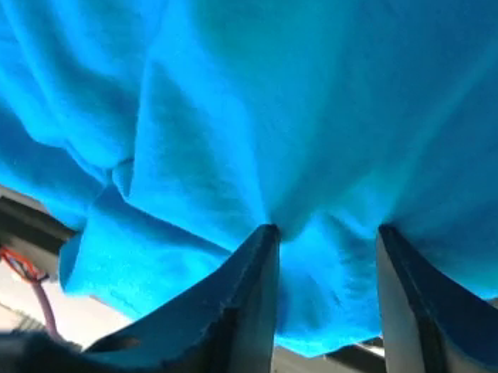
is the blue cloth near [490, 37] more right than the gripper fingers Yes.
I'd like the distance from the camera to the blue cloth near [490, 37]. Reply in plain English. It's about 8.8 cm away.
